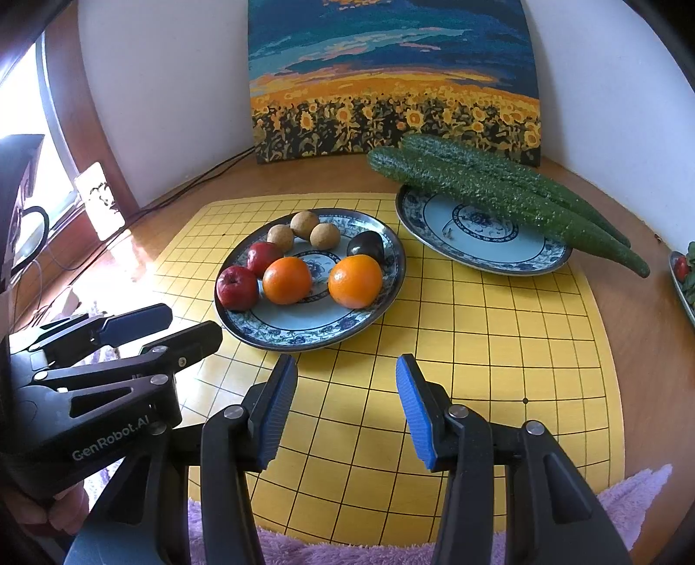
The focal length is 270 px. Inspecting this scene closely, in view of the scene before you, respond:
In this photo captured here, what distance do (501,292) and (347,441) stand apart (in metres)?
0.147

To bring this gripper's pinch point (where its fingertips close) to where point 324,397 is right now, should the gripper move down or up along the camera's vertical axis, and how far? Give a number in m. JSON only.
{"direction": "down", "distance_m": 0.024}

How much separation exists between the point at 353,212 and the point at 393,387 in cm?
15.6

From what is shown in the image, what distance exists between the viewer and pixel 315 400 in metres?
0.143

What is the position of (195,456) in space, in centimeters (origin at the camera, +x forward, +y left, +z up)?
(5.7, 4.4, -4.8)

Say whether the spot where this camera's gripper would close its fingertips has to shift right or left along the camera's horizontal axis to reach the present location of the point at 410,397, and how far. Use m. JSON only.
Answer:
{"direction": "right", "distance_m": 0.021}

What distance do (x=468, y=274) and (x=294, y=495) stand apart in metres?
0.188

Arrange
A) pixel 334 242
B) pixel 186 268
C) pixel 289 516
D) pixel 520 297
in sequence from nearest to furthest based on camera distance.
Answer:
1. pixel 289 516
2. pixel 520 297
3. pixel 334 242
4. pixel 186 268

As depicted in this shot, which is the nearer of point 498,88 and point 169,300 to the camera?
point 169,300

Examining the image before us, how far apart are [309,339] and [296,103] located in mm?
395

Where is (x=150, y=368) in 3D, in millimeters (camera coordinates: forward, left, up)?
(82, 80, -31)

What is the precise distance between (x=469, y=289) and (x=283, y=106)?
16.01 inches

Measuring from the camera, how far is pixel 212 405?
0.475ft

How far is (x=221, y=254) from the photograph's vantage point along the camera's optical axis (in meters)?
0.249

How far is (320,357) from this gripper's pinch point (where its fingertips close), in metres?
0.038

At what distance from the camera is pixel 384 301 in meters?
0.167

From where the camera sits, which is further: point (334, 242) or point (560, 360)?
point (334, 242)

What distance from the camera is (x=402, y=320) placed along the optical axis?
17.2 cm

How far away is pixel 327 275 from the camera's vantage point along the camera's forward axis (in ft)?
0.663

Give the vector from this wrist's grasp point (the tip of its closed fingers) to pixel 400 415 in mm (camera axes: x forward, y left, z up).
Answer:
(3, -27, -30)

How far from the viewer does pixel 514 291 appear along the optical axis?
0.174m

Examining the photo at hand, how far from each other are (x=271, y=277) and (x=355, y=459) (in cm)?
12.1

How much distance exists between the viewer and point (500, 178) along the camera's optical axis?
0.209m

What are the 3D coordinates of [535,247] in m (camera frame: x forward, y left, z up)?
(0.192, -0.165, 0.039)

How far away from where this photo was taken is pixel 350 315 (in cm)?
17.3

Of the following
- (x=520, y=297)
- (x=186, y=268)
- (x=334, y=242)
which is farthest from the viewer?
(x=186, y=268)

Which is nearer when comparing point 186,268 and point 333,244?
point 333,244
